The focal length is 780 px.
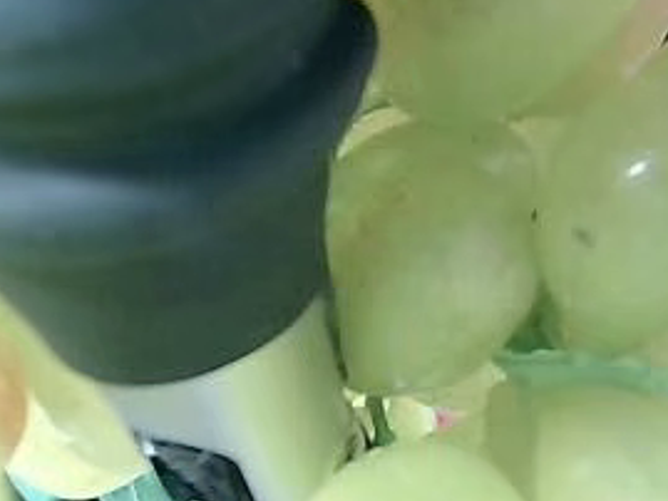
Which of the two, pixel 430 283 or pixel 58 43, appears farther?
pixel 430 283

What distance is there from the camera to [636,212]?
0.068m

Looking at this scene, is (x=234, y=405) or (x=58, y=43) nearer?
(x=58, y=43)

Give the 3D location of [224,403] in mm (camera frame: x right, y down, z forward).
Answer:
(-9, 13, 69)

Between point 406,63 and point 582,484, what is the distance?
0.042 m

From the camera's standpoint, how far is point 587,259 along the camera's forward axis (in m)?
0.071

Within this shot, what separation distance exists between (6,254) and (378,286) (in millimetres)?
33

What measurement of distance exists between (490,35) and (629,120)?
0.59 inches

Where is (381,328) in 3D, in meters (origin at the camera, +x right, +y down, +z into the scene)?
(0.005, 0.008, 0.074)

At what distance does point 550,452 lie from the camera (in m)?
0.071

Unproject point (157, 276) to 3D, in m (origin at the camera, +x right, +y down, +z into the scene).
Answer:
(-0.012, 0.002, 0.057)

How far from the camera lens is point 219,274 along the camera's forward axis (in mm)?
58

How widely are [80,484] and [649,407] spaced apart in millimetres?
70

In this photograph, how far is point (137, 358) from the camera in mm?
64

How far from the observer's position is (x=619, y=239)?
2.70 inches

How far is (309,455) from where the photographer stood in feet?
0.247

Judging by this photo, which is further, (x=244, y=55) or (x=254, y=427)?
(x=254, y=427)

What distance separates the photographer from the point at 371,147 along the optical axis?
3.24 inches

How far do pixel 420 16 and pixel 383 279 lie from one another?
2.4cm

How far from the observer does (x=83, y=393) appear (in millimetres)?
88
